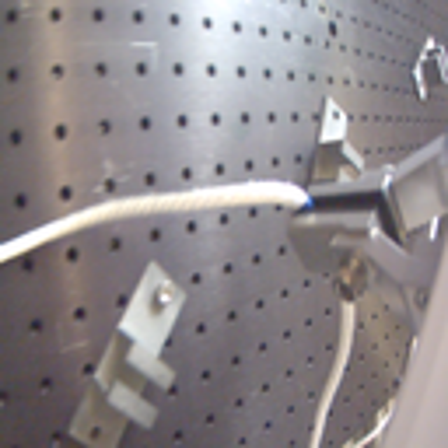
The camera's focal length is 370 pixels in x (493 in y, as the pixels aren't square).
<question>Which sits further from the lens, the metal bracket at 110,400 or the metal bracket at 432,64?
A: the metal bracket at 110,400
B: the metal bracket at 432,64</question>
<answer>B</answer>
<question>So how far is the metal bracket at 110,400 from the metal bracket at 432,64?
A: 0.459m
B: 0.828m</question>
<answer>A</answer>
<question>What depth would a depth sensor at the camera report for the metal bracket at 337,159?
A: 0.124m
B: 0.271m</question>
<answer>B</answer>
